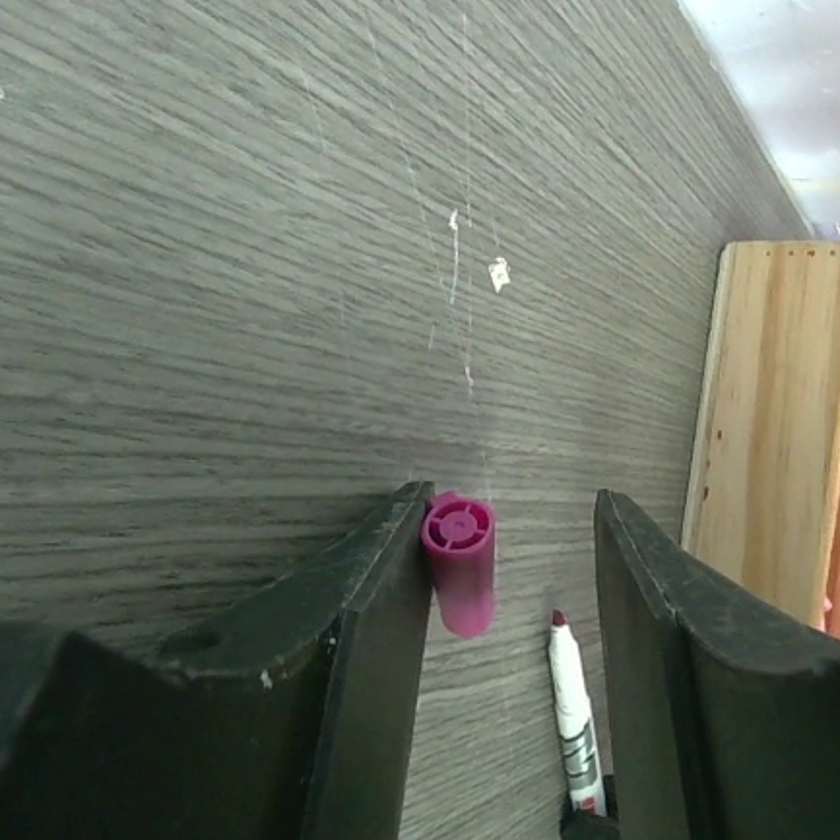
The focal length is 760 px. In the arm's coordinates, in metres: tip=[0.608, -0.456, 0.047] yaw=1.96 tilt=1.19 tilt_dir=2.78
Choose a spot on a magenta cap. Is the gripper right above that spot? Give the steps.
Magenta cap: at (464, 565)
Spot straight below the gripper: (443, 492)
Offset right in the picture ≈ -0.020 m (measured in the arm's xy plane; from this camera angle, the point appears right of the landing spot)
Offset up in the picture ≈ -0.007 m
Picture right, in the arm's axes = (cos(yaw), sin(yaw)) = (cos(1.96), sin(1.96)) = (-0.379, 0.925)
Picture up, in the arm's axes = (-sin(yaw), cos(yaw)) = (-0.925, -0.379)
Move = offset right * picture right + offset up * picture up = -0.020 * (-0.379, 0.925) + (-0.007) * (-0.925, -0.379) = (0.014, -0.016) m
Goal = tip + move = (0.608, -0.456) + (0.014, -0.016) = (0.622, -0.472) m
Length of the move = sqrt(0.014^2 + (-0.016)^2) = 0.021 m
Lined up (within 0.02 m)? 0.021 >= 0.02, so no
